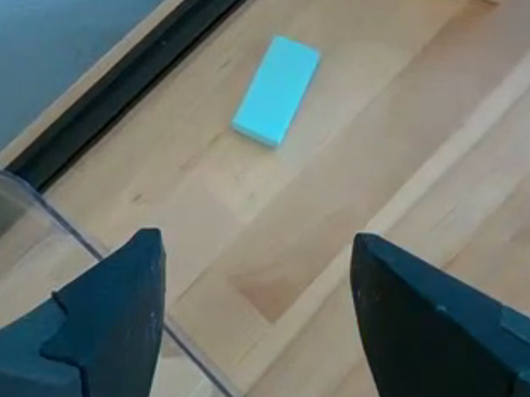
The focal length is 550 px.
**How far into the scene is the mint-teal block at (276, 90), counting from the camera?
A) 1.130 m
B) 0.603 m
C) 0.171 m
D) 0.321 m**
D

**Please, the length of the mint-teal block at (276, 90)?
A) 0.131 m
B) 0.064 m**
B

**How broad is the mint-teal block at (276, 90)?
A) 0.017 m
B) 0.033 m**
B

